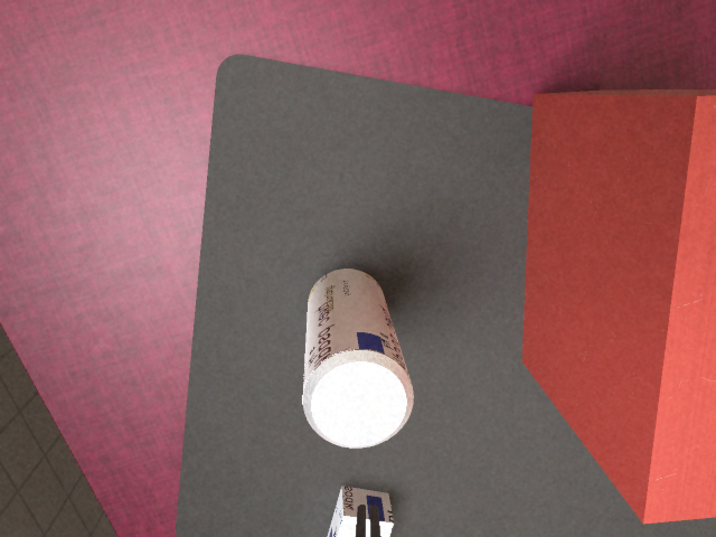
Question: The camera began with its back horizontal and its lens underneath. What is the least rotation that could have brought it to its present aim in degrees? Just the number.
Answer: 18

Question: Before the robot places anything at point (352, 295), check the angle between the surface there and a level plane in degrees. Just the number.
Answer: 90

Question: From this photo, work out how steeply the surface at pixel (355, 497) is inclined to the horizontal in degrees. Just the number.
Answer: 90

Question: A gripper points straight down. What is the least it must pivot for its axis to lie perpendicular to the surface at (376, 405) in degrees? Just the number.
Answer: 0

